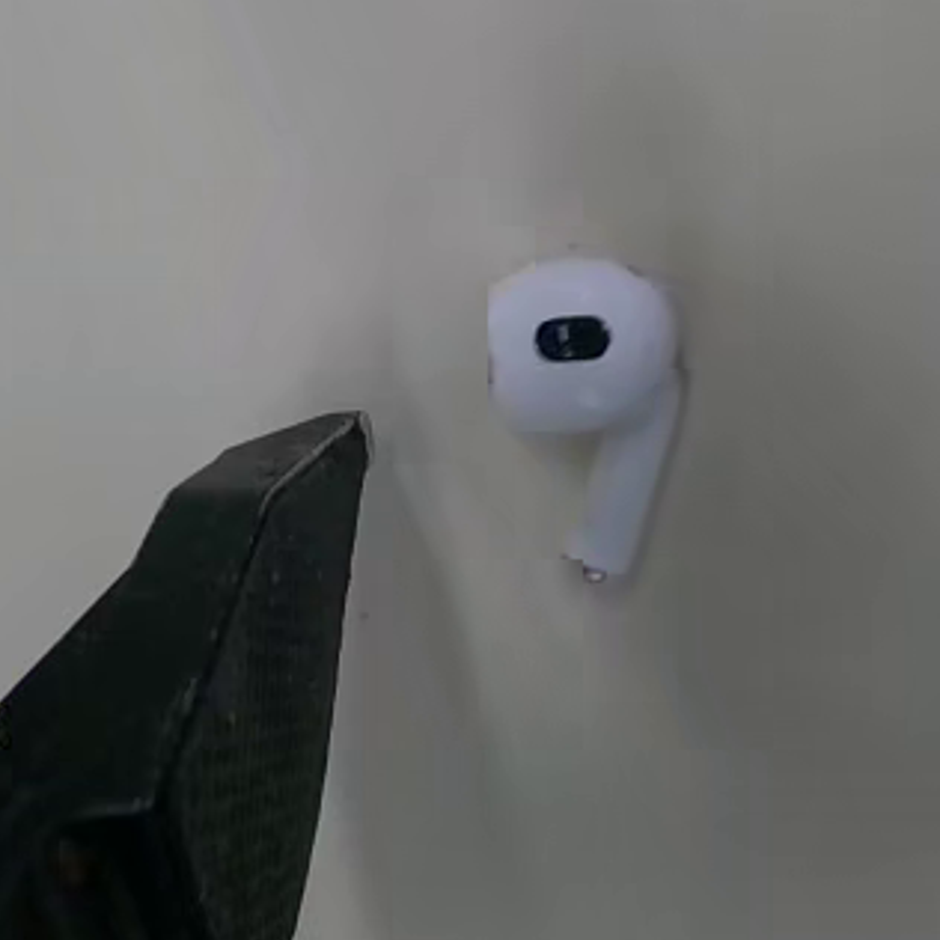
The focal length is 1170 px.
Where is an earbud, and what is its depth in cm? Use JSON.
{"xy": [578, 328], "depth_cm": 10.1}
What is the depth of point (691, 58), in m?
0.100
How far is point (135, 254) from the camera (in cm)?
10.4
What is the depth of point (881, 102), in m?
0.101
